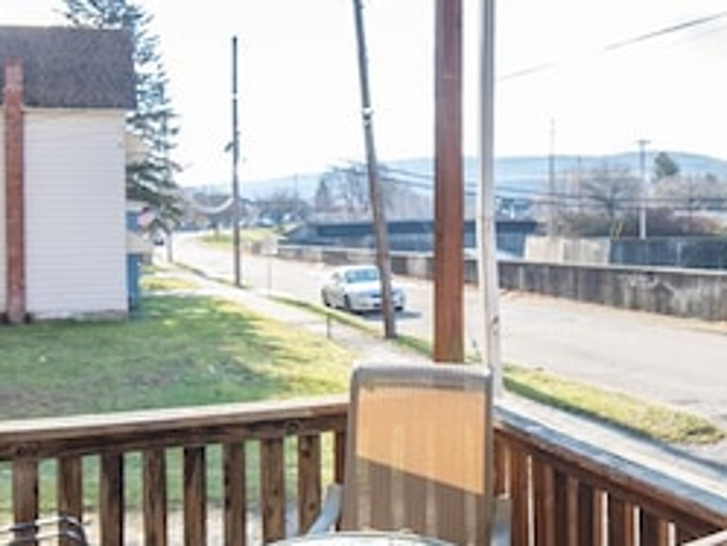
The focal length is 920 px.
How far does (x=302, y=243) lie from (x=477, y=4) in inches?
1282

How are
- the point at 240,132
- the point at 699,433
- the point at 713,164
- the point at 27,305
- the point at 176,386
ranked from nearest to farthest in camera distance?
the point at 699,433 < the point at 176,386 < the point at 27,305 < the point at 240,132 < the point at 713,164

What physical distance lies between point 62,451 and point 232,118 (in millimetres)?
23084

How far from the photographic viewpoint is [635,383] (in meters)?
9.81

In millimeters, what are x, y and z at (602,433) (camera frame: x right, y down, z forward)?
(1950, 1288, 7535)

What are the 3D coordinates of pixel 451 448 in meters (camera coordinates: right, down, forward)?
(0.30, 0.58, 3.14)

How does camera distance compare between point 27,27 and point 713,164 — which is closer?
point 27,27

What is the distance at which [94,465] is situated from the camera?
22.0ft

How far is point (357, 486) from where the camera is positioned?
3.18m

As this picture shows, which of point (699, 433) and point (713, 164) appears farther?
point (713, 164)

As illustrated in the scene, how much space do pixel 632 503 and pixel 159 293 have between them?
60.8 feet

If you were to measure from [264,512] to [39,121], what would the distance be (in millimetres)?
12074

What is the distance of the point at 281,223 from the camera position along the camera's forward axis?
53.8 meters

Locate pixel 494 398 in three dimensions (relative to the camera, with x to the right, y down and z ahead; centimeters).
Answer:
(45, 42, 314)

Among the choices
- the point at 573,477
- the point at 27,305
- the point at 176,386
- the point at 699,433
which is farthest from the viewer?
the point at 27,305

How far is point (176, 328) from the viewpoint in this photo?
13788mm

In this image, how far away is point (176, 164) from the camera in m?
30.1

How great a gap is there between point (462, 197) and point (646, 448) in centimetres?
395

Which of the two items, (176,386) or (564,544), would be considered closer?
(564,544)

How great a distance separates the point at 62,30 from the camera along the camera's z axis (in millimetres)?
15221

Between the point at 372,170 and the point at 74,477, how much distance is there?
11.0 meters

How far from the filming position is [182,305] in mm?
17485

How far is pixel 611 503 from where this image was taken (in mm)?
2728
